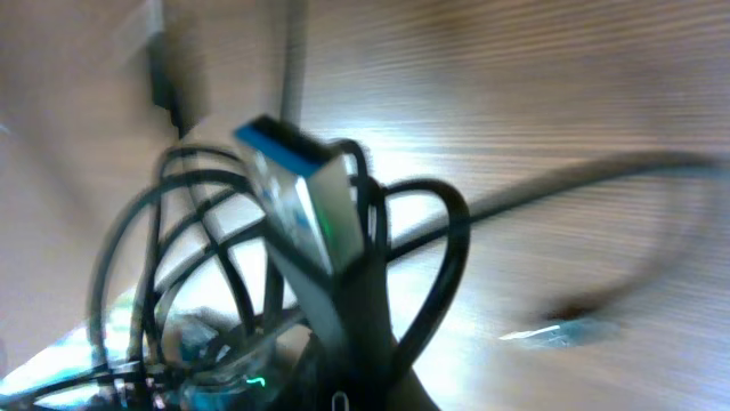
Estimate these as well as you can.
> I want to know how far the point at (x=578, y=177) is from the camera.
about 110 mm
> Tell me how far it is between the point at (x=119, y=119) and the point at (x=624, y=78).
about 314 mm
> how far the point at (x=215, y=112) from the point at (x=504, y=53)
about 154 mm
